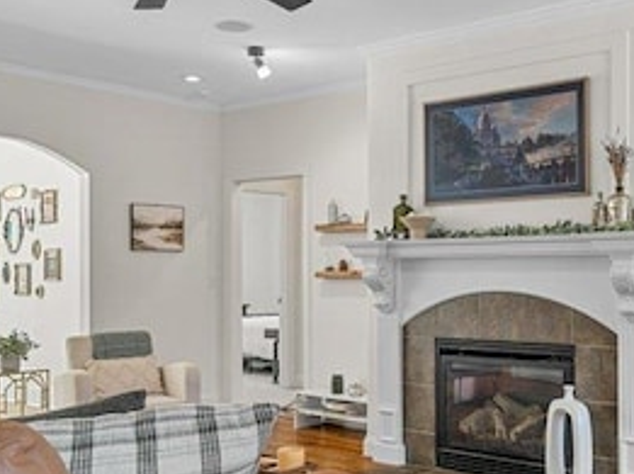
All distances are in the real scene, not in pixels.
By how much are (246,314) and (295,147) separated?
3.17 meters

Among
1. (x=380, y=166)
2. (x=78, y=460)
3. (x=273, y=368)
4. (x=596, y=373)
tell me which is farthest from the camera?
(x=273, y=368)

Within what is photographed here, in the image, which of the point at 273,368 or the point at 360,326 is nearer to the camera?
the point at 360,326

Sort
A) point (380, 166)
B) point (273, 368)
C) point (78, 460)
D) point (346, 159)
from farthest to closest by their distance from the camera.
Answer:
point (273, 368), point (346, 159), point (380, 166), point (78, 460)

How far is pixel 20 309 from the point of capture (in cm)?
863

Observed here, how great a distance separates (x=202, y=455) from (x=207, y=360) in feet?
19.6

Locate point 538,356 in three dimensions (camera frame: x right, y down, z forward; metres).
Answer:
(1.35, 0.73, 5.06)

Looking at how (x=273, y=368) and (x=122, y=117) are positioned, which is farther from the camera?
(x=273, y=368)

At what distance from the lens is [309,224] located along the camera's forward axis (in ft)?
23.9

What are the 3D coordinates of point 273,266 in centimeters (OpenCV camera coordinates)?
(-52, 38, 1068)

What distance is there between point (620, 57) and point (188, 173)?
13.8 ft

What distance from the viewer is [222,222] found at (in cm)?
799

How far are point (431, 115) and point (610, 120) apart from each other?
4.12 ft

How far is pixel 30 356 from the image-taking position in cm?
839

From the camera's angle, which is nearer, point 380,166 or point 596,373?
point 596,373

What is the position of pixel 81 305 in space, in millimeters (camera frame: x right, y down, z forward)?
(-1881, 562, 7073)

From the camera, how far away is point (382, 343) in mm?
5800

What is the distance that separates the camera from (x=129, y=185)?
7342 mm

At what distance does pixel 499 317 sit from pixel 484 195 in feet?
2.54

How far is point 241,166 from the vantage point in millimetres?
7839

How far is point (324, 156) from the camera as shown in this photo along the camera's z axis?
23.6ft

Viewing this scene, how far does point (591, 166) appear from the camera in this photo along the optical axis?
4896mm

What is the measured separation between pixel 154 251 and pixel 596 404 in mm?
4143
